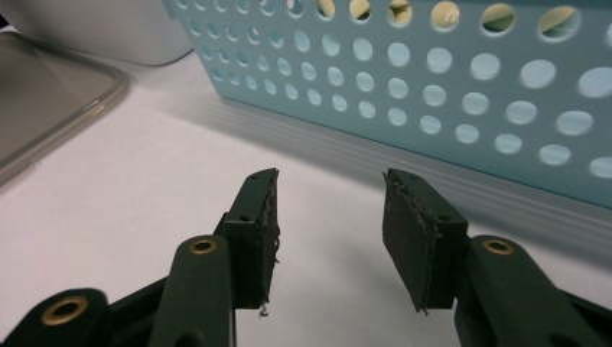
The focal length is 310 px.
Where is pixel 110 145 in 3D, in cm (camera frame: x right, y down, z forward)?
(-13.0, -1.9, 20.8)

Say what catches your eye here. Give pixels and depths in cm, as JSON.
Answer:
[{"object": "blue basket", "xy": [435, 94], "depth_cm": 12.3}]

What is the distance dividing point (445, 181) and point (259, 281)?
10.2 centimetres

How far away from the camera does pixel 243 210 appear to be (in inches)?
3.02

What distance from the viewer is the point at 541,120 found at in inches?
4.20

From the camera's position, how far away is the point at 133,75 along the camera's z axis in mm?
270

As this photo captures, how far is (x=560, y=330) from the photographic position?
4.6cm

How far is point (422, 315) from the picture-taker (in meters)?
0.107

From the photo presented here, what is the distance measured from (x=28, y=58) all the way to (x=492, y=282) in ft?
1.507

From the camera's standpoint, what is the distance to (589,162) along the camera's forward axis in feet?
0.355

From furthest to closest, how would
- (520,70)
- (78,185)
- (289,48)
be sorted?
(78,185)
(289,48)
(520,70)

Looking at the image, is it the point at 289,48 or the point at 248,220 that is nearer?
the point at 248,220

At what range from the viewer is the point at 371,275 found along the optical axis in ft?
0.393

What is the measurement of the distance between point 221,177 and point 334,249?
0.075 meters

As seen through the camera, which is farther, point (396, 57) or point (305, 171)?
point (305, 171)

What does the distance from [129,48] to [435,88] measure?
0.839 feet

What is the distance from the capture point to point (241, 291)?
0.074m

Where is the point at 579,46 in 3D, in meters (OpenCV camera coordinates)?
(0.076, -0.035, 0.086)
